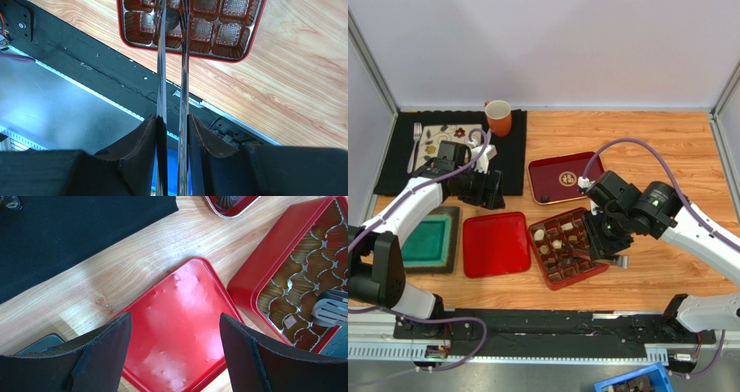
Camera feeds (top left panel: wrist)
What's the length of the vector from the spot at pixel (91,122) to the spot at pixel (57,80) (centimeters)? About 12.8 centimeters.
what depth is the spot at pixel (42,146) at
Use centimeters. Somewhere near 57.7 centimeters.
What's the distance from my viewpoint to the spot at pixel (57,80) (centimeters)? Maybe 40.9 centimeters.
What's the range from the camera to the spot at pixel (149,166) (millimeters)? I'd say 94 millimeters.
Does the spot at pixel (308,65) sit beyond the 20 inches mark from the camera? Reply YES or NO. NO
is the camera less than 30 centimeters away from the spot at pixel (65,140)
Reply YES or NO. NO
